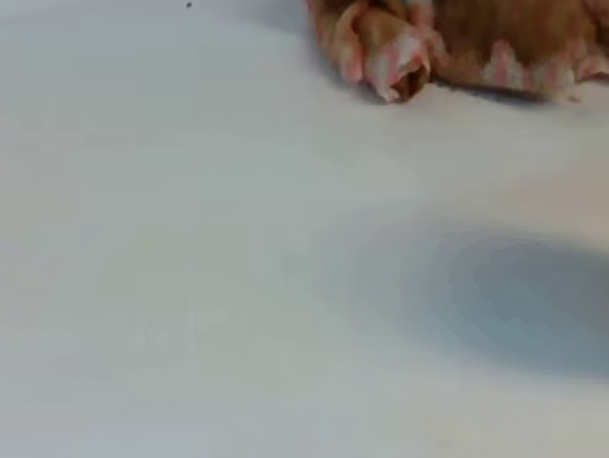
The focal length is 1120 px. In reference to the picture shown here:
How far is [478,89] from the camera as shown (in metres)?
0.52

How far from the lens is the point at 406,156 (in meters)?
0.48

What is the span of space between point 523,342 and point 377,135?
0.457 ft

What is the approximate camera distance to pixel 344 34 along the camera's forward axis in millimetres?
525

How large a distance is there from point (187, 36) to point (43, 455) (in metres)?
0.29

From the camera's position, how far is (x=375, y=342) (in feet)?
1.24

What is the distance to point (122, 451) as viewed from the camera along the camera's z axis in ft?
1.09

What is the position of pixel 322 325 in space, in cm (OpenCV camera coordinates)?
(0.6, 3.3, 38.4)

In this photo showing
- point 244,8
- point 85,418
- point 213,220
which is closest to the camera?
point 85,418

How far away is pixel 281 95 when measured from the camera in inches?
20.35

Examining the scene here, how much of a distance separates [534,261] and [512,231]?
20 millimetres

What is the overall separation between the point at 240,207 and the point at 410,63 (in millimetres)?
111

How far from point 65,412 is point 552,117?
26.3 cm

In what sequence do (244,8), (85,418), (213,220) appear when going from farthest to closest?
(244,8)
(213,220)
(85,418)

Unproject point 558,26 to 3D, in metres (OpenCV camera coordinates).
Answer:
(0.104, -0.082, 0.495)

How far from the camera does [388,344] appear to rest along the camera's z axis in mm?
378

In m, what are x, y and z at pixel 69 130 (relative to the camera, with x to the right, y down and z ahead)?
(-0.102, -0.043, 0.487)

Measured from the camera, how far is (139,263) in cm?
41.1

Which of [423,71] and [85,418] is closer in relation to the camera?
[85,418]

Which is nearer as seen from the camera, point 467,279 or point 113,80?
point 467,279

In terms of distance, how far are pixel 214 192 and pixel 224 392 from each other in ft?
0.38

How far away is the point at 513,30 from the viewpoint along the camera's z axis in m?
0.50

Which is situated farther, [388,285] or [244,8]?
[244,8]
